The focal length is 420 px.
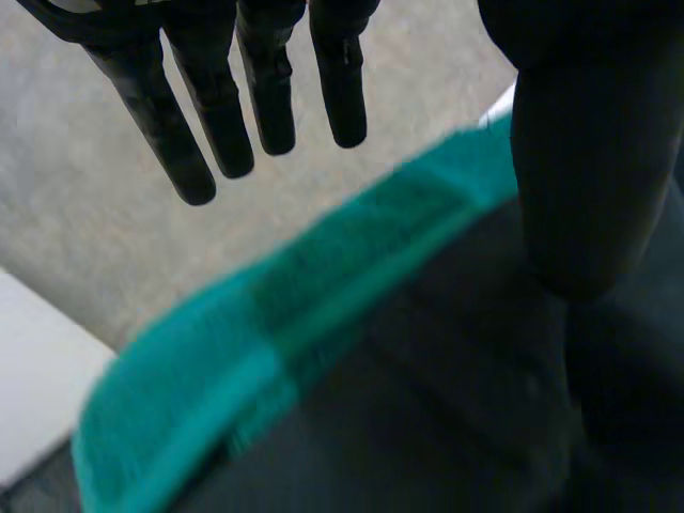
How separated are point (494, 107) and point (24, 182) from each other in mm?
520

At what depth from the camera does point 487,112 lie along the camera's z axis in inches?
20.40

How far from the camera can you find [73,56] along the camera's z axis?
1.344ft

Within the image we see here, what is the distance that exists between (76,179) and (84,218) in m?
0.040

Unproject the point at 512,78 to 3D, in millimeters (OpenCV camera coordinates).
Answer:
(213, -228, 523)

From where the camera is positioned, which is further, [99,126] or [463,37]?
[463,37]

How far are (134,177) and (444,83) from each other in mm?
368

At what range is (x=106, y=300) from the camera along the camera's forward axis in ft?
1.453

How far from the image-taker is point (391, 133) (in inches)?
19.42

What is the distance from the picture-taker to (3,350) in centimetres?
34.8

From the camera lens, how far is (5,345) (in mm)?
352

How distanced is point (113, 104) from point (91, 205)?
0.106 meters

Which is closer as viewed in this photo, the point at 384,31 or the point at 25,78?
the point at 25,78

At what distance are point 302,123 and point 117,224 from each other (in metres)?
0.226

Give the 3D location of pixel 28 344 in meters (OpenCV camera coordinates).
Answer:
(-0.278, 0.075, 0.367)

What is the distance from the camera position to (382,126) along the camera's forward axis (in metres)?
0.489

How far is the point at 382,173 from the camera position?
496mm

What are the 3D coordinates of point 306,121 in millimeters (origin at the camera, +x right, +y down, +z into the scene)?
(-41, -155, 469)

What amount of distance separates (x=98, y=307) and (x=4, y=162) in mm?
166

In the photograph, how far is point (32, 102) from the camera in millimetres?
406
